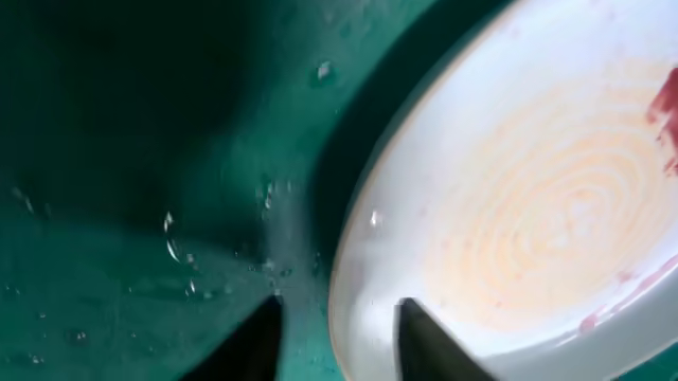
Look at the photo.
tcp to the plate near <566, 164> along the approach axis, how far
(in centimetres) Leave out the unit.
3.3
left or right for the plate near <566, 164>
right
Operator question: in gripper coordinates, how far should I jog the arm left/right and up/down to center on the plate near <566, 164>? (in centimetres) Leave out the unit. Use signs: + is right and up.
[7.4, 3.1]
